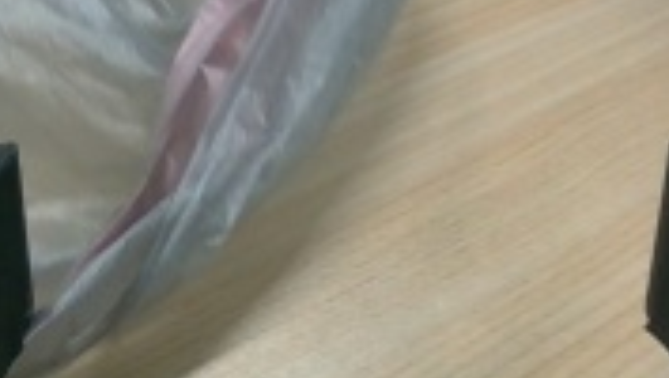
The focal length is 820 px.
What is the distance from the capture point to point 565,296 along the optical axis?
145 millimetres

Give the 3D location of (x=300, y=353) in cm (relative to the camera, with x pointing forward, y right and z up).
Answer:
(13.3, -0.6, -2.6)

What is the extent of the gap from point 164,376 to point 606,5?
129 millimetres

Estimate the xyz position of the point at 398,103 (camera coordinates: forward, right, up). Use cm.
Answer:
(16.6, 1.3, 1.7)

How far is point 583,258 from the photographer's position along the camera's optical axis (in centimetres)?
14.9

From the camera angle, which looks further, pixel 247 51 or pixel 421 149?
pixel 421 149

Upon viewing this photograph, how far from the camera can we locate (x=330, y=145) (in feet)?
0.518

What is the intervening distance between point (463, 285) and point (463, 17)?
0.067 metres

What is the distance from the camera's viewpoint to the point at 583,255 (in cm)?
15.0

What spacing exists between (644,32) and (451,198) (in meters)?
0.067

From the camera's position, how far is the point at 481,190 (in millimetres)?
155

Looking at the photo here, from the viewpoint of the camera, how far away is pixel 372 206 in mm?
151

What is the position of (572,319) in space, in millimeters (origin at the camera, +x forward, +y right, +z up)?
(142, 39, -22)

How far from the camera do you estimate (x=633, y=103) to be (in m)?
0.172

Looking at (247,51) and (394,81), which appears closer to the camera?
(247,51)

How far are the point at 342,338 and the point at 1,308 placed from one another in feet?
0.210

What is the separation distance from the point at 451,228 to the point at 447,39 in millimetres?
48

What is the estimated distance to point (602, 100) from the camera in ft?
0.565

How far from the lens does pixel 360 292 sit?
141 mm
